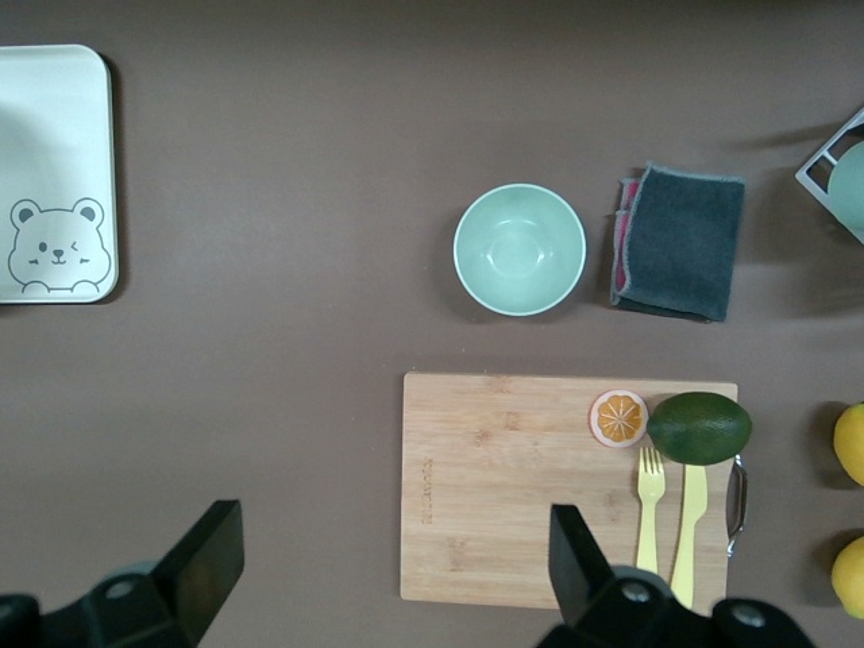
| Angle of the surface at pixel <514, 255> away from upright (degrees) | 85 |
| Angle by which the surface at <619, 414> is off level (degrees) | 1 |
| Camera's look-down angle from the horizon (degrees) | 85 |
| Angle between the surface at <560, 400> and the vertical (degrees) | 88 |
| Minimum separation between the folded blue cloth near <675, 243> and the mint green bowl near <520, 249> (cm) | 4 |
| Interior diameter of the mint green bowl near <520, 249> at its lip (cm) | 11 |
